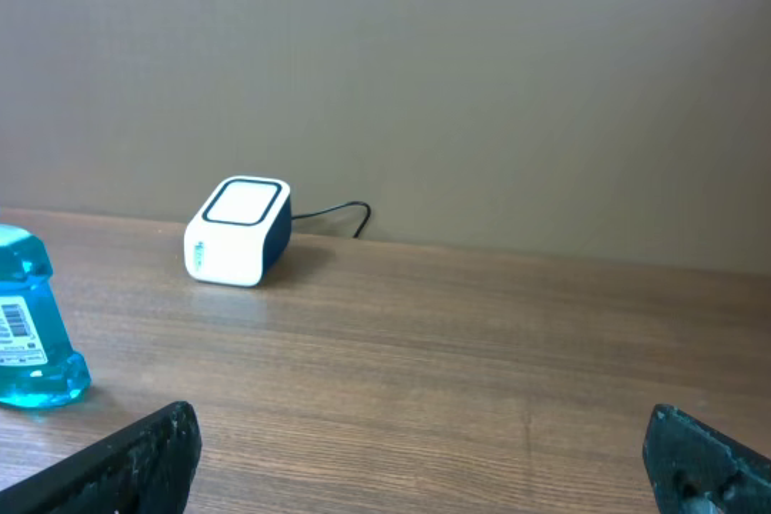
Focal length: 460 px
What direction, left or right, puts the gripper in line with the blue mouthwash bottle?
Left

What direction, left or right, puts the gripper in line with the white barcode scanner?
Left

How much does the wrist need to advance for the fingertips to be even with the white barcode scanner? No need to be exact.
Approximately 0.39 meters

